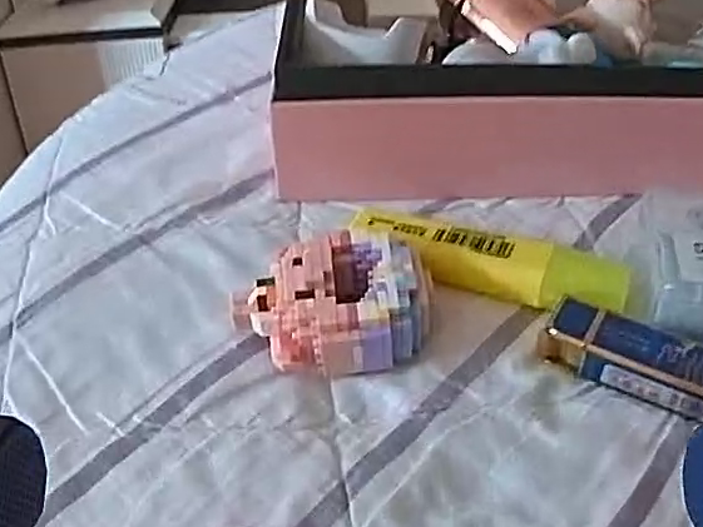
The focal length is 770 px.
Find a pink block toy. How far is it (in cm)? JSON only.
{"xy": [332, 308], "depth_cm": 23.4}
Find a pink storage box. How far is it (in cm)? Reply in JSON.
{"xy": [577, 139], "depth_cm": 29.8}
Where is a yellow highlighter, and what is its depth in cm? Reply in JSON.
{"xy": [489, 254], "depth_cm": 26.3}
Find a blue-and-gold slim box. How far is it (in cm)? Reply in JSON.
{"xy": [664, 371], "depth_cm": 21.9}
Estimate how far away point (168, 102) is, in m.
0.377
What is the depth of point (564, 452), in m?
0.210
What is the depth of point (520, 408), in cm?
22.5
